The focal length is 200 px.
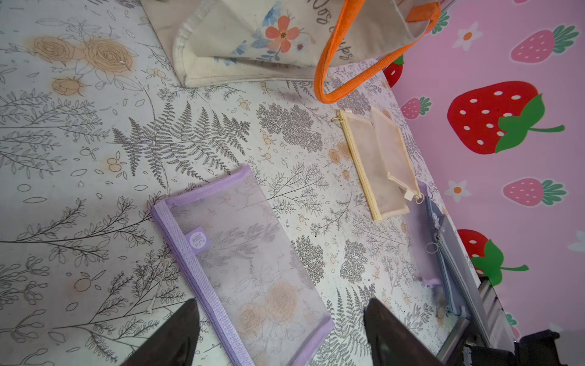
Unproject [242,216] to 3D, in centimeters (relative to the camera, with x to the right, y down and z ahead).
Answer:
(-5.2, 3.0, 24.4)

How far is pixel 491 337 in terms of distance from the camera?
0.437m

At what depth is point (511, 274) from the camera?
0.529 metres

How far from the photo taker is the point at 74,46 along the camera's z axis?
21.0cm

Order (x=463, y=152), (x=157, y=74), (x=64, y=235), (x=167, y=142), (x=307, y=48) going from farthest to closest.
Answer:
(x=463, y=152) → (x=307, y=48) → (x=157, y=74) → (x=167, y=142) → (x=64, y=235)

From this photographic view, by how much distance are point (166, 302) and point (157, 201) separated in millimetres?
88

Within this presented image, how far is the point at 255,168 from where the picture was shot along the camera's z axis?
0.278 meters

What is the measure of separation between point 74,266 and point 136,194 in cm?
6.7

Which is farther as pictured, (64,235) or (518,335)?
(518,335)

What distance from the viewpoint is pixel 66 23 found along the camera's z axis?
213mm

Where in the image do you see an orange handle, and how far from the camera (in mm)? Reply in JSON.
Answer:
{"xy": [336, 94], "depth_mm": 313}

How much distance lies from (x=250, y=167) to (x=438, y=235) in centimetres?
39.8

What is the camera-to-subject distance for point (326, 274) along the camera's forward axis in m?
0.280

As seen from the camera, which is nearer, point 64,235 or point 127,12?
point 64,235

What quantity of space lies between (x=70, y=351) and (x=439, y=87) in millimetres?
873

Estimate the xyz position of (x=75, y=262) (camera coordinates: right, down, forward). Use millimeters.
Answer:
(-163, 52, 158)

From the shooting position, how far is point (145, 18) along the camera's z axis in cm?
26.5

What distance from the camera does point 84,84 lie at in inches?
8.00
